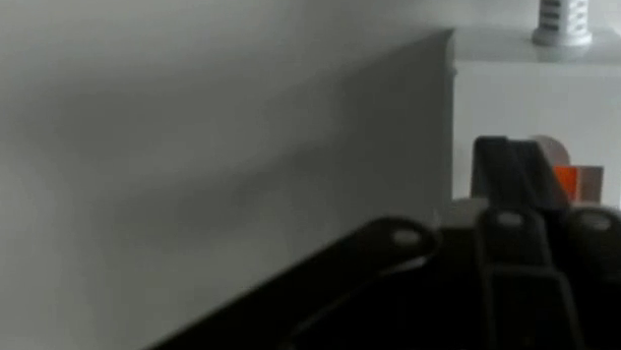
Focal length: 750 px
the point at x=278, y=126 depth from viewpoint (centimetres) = 24.9
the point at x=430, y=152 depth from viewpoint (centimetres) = 24.1
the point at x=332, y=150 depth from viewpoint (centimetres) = 24.9
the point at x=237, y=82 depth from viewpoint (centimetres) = 24.6
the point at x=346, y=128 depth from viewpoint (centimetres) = 24.4
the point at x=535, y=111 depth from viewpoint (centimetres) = 18.7
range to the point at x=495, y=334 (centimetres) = 9.1
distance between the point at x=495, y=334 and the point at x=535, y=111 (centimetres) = 10.8
